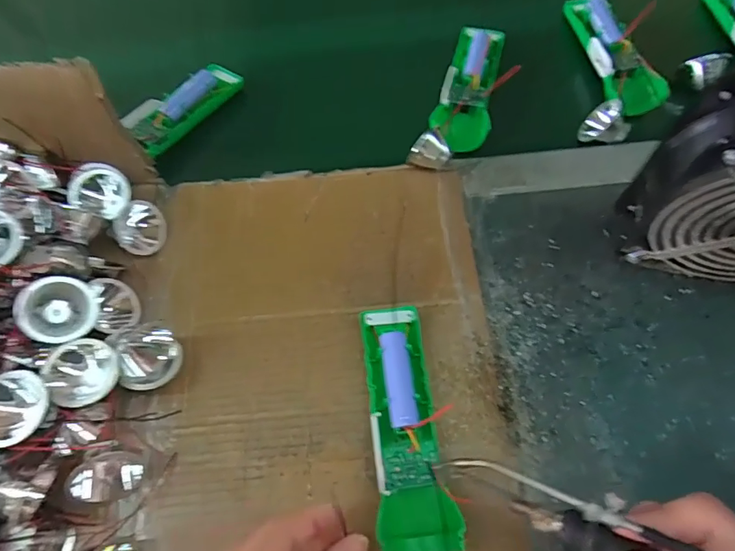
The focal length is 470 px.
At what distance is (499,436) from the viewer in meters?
0.32

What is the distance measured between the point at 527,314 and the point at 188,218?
291mm

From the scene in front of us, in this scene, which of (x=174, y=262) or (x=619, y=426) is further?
(x=174, y=262)

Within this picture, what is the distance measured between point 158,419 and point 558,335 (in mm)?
303

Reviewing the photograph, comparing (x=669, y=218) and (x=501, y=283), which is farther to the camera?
(x=501, y=283)

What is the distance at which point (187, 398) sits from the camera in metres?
0.35

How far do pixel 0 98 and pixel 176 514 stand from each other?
1.021ft

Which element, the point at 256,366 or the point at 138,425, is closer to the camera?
the point at 138,425

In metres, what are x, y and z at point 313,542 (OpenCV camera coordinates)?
(-0.026, 0.130, 0.228)

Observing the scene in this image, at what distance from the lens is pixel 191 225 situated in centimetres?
40.0

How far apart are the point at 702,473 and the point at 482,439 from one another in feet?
0.47

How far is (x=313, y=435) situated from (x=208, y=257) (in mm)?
172

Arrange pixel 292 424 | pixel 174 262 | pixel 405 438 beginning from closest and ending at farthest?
pixel 405 438
pixel 292 424
pixel 174 262

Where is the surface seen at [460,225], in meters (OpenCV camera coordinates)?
(0.078, -0.041, 0.389)

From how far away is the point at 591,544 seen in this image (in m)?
0.22

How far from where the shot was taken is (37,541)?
28.6 centimetres

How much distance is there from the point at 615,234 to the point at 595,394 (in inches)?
5.10

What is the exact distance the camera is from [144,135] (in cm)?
42.6

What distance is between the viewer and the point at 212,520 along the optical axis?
31.4 cm

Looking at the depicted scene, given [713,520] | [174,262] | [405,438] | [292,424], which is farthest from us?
[174,262]

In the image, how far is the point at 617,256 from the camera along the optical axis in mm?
368

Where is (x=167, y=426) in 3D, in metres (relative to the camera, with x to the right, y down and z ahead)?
(-0.145, 0.109, 0.337)

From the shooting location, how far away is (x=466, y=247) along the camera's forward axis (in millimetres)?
383
